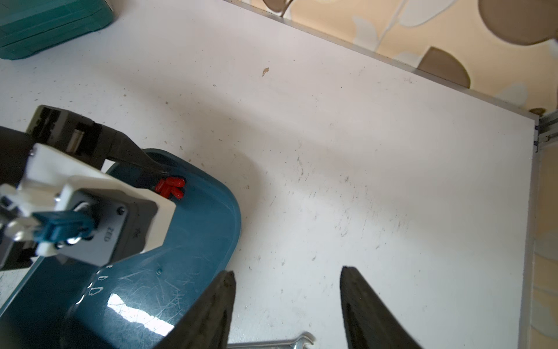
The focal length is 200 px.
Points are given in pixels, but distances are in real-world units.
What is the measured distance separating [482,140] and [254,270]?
1.322 feet

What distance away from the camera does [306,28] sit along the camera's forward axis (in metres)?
0.38

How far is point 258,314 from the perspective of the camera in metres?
0.24

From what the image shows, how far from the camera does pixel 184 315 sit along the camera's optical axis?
0.07 metres

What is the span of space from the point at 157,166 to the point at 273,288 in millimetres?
201

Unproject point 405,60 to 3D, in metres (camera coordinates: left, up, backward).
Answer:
(-0.229, 0.191, -0.358)

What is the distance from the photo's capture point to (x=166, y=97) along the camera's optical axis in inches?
12.72

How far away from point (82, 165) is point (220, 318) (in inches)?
5.55

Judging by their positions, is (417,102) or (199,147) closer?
(199,147)

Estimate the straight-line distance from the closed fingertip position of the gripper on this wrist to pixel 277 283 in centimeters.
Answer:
17.5

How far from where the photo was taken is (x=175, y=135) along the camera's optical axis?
11.96 inches

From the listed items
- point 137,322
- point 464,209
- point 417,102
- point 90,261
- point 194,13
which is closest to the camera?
point 90,261

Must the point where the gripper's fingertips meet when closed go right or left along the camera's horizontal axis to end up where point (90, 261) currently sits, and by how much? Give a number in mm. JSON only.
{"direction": "left", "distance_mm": 110}

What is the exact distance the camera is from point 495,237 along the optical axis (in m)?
0.27

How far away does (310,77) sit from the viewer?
343mm

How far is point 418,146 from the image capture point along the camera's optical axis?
0.31m

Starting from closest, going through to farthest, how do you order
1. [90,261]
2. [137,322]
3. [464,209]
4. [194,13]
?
[90,261] → [137,322] → [464,209] → [194,13]

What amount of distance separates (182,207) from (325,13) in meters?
0.39

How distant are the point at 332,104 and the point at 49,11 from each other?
0.47 meters

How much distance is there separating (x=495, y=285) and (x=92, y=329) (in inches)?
19.89

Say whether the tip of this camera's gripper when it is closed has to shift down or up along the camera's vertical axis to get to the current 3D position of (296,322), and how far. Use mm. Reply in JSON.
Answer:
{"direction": "down", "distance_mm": 120}

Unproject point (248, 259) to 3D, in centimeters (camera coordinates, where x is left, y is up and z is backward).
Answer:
(4.3, -10.7, -25.6)

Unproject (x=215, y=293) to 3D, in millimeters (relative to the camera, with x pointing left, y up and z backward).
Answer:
(28, -48, -83)

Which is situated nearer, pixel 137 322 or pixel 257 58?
pixel 137 322

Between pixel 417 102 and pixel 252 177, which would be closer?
pixel 252 177

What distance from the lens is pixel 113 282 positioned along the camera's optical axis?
24.4 cm

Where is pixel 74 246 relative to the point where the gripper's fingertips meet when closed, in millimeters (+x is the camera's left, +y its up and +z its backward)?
(119, 11, -16)
